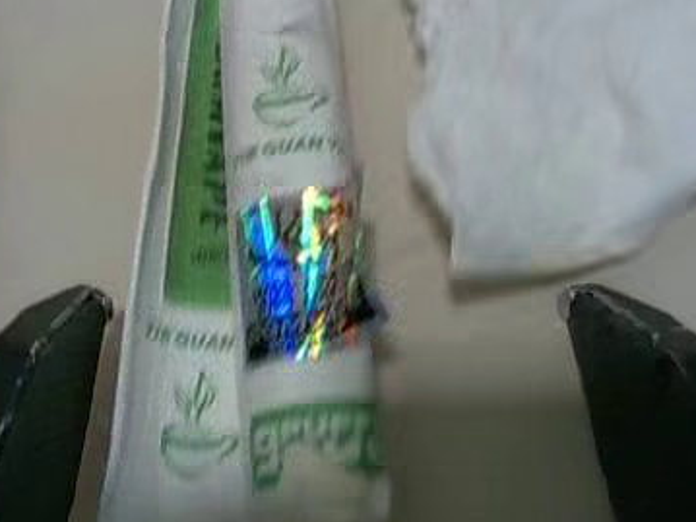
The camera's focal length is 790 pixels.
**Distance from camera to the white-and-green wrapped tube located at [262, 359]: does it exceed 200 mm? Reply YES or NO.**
NO

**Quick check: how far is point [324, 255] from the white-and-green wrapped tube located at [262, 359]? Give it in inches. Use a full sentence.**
A straight line from point [324, 255] to the white-and-green wrapped tube located at [262, 359] would be 0.6 in long.

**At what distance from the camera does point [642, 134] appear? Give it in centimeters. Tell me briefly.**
Point [642, 134] is at a depth of 11.7 cm.

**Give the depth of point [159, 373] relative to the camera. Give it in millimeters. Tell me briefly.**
From the lens, point [159, 373] is about 104 mm away.

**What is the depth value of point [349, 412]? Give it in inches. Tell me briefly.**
Measured from the camera, point [349, 412] is 3.7 in away.

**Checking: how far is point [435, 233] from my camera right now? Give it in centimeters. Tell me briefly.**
The camera is separated from point [435, 233] by 12.5 cm.

